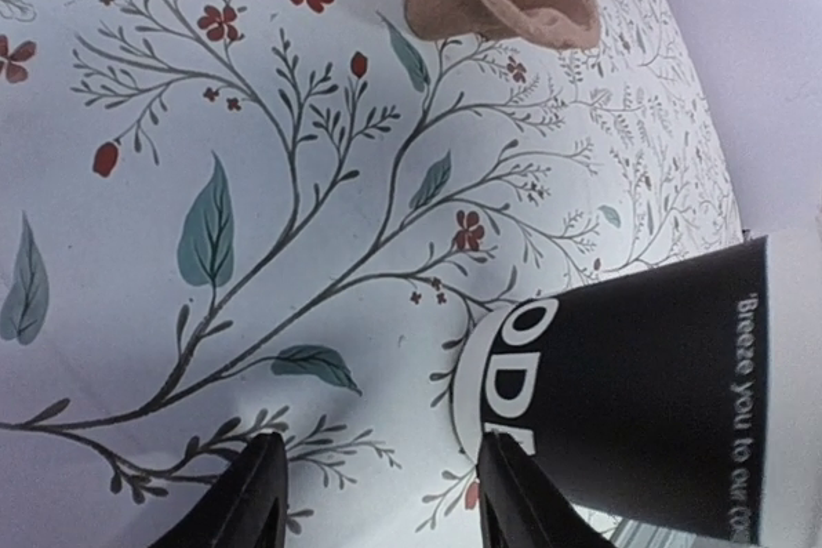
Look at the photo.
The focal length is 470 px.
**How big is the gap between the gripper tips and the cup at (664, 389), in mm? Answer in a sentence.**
The gap from the gripper tips to the cup at (664, 389) is around 60 millimetres.

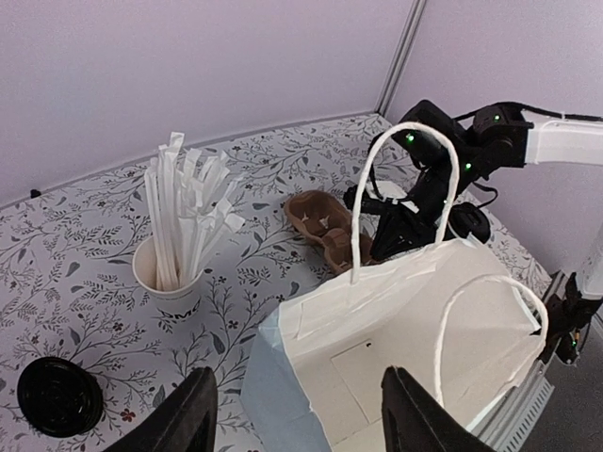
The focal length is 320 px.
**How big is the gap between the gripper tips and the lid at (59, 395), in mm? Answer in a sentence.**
The gap from the gripper tips to the lid at (59, 395) is around 334 millimetres.

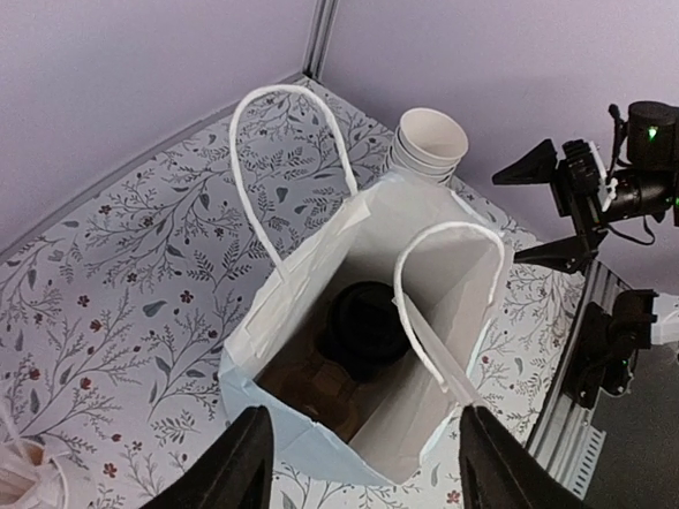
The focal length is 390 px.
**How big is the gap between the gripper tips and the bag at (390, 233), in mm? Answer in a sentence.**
The gap from the gripper tips to the bag at (390, 233) is around 276 millimetres.

